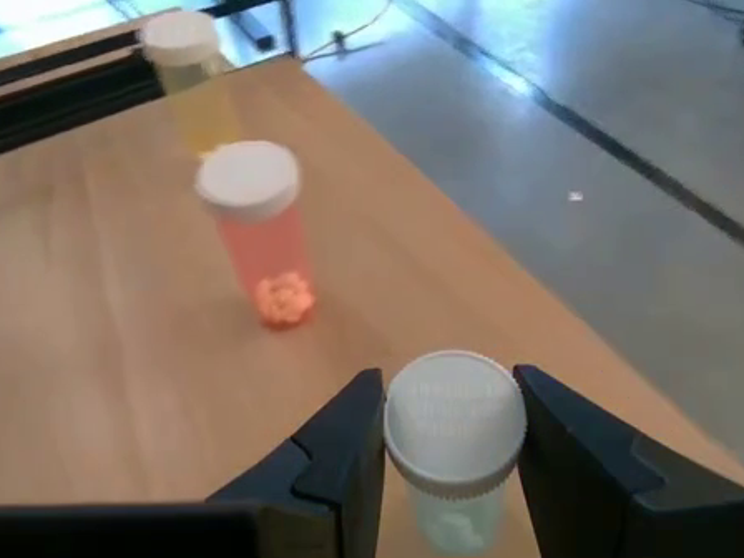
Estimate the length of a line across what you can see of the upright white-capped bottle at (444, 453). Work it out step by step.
Actual size: about 2.2 cm
Opposite edges: (389, 453), (518, 453)
Apparent size = 518 - 389 = 129 px
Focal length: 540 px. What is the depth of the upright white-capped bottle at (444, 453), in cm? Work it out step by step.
Distance from the camera = focal length * actual size / apparent size = 540 * 2.2 / 129 = 9.2 cm
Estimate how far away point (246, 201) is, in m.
0.139
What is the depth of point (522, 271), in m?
0.204
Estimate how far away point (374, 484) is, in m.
0.086
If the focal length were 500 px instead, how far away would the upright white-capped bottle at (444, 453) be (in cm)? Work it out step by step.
Distance from the camera = focal length * actual size / apparent size = 500 * 2.2 / 129 = 8.5 cm
